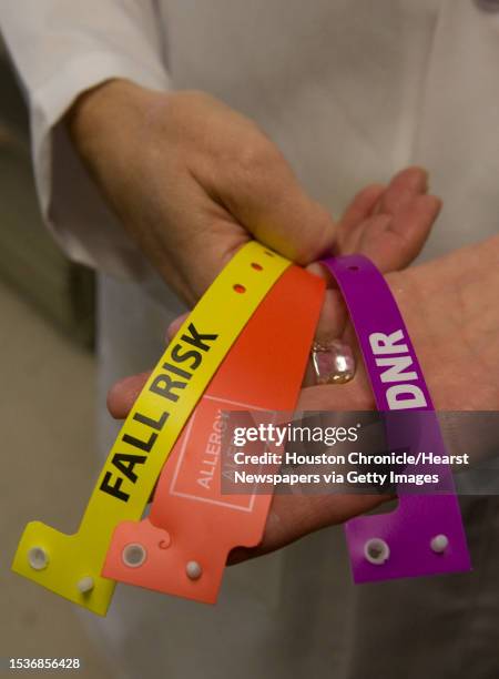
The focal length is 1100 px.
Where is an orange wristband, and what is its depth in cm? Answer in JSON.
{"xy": [195, 456], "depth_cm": 35.1}
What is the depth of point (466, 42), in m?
0.40
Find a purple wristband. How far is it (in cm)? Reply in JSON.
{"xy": [408, 393], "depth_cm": 36.6}
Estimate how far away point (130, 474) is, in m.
0.35
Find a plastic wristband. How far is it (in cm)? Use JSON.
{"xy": [149, 434], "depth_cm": 35.1}
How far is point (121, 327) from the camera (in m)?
0.53
